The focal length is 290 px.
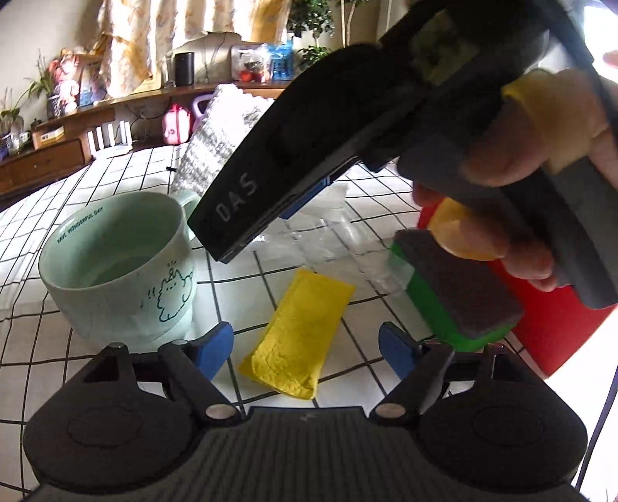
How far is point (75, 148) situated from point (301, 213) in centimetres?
157.3

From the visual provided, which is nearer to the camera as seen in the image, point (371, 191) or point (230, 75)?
point (371, 191)

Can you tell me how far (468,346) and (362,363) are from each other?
70 millimetres

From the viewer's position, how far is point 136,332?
0.385ft

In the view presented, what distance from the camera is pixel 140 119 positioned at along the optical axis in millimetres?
1408

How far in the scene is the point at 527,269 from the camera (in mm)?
82

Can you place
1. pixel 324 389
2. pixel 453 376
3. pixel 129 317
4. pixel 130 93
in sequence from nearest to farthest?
pixel 453 376
pixel 129 317
pixel 324 389
pixel 130 93

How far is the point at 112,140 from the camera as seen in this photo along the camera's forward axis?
1303mm

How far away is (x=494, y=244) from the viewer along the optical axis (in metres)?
0.088

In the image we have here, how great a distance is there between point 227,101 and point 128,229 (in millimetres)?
148

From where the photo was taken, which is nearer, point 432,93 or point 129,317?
point 432,93

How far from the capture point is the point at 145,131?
146.5 centimetres

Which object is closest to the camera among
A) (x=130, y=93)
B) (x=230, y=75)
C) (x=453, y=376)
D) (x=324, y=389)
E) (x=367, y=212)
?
(x=453, y=376)

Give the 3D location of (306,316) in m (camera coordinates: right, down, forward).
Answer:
(0.000, 0.036, 0.173)

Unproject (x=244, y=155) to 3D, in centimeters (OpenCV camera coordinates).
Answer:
(-1.7, -2.7, 7.4)

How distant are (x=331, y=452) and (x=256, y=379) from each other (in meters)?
0.101

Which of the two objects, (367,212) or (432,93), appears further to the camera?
(367,212)

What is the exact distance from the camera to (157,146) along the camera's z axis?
1.362 metres

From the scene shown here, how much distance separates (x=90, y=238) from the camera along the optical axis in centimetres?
14.4

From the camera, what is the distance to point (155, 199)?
0.155 m

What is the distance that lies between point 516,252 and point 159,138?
1.817 metres

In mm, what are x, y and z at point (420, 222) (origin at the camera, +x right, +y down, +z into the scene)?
(118, -35, 284)

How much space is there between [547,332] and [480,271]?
0.075 meters
